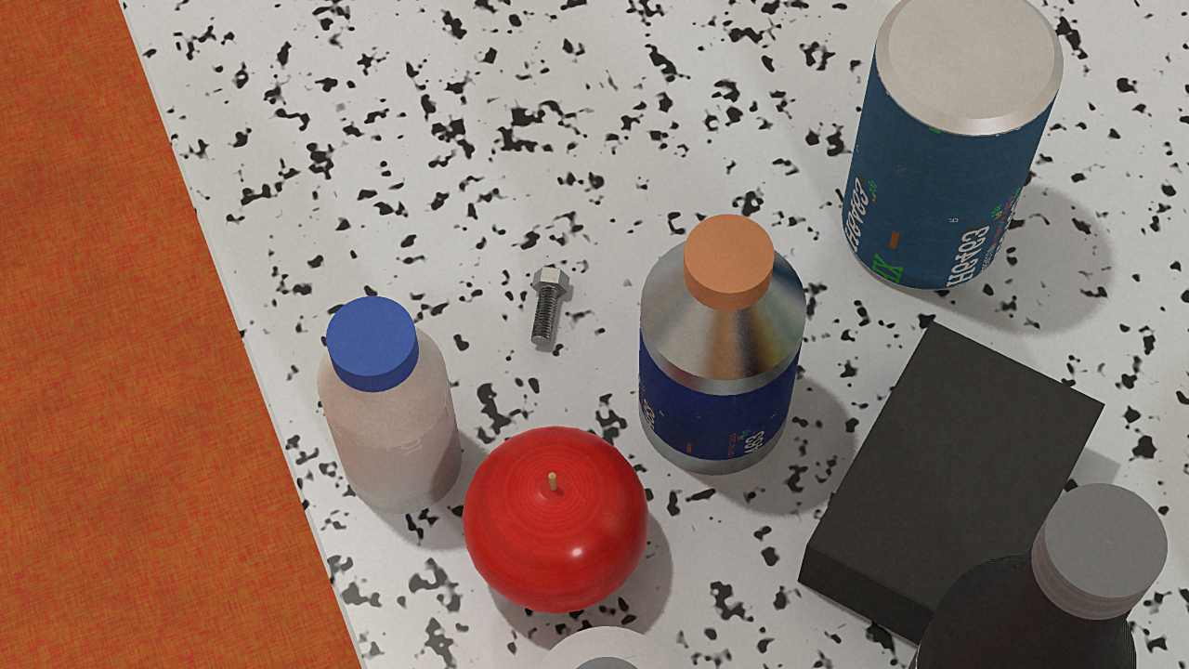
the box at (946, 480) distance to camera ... 678mm.
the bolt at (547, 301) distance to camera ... 748mm.
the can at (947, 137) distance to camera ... 655mm.
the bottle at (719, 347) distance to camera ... 641mm.
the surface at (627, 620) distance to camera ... 698mm.
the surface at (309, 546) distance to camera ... 1543mm.
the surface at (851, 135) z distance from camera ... 792mm.
